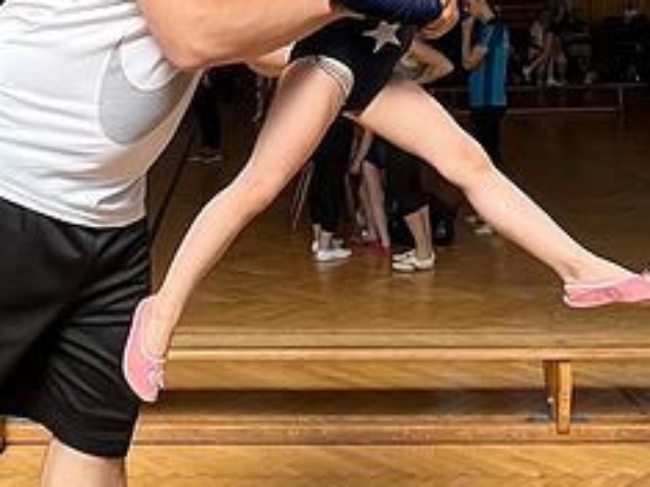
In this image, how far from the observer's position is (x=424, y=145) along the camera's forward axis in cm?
273

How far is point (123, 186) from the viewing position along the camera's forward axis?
2.45 meters

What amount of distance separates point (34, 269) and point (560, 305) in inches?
185

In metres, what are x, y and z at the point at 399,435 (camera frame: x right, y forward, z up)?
(0.22, 5.00, -0.56)

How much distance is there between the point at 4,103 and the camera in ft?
7.79

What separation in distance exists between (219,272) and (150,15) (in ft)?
18.8

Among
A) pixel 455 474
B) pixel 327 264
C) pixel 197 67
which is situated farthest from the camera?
pixel 327 264

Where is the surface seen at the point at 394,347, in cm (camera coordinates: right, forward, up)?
(20, 491, -30)

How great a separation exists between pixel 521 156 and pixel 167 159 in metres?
2.92

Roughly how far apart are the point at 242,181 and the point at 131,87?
1.45ft

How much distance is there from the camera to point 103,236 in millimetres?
2452

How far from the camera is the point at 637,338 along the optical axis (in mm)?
4879

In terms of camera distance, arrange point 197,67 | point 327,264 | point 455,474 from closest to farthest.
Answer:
point 197,67, point 455,474, point 327,264

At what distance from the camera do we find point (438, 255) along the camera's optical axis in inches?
335

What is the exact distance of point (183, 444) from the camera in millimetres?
5016

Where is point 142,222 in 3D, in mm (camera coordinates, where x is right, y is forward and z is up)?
(-279, 2574, 32)

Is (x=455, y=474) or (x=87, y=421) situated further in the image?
(x=455, y=474)

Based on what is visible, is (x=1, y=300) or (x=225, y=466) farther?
(x=225, y=466)

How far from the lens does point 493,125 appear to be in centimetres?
968

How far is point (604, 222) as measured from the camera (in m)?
9.68

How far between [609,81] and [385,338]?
16.5 metres

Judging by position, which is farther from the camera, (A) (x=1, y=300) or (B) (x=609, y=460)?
(B) (x=609, y=460)

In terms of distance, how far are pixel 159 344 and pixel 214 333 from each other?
98.2 inches
